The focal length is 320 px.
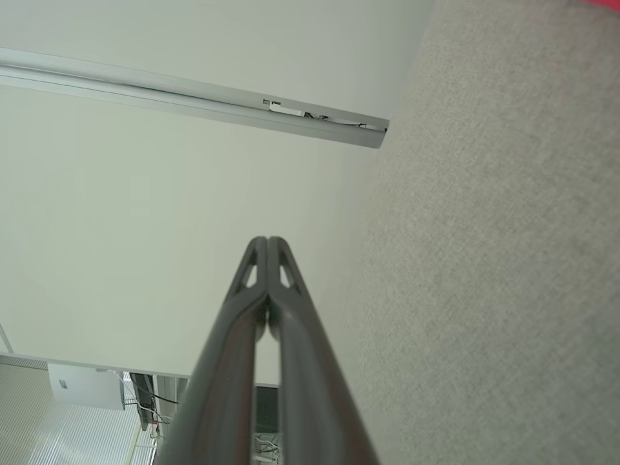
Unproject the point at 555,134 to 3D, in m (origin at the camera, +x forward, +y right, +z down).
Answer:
(0.161, 0.117, -0.047)

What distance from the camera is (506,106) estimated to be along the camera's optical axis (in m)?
0.193

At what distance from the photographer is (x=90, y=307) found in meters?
0.941

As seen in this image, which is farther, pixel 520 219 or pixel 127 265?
pixel 127 265

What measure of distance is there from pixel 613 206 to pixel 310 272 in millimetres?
758

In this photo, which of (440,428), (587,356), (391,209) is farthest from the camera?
(391,209)

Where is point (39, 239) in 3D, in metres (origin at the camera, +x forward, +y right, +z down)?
(0.789, -0.754, 0.019)

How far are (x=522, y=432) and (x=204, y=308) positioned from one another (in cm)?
91.6

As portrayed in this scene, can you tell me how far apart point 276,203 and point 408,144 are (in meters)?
0.476

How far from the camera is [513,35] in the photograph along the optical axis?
0.642ft

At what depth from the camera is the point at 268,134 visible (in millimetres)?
662

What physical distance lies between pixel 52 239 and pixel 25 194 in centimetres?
14.2

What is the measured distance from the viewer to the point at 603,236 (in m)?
0.136

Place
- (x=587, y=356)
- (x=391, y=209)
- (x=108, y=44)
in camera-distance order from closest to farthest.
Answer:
(x=587, y=356), (x=391, y=209), (x=108, y=44)

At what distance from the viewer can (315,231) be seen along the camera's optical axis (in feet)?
2.647

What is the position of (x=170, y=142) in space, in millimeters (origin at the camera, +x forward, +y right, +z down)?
(660, -306, -199)

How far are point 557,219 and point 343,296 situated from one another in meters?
0.277

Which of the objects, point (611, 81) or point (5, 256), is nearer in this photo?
point (611, 81)

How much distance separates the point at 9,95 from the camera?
0.580 meters

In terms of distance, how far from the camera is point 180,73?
584 mm

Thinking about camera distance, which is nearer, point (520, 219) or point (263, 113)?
point (520, 219)

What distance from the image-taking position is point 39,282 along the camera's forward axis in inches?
34.47
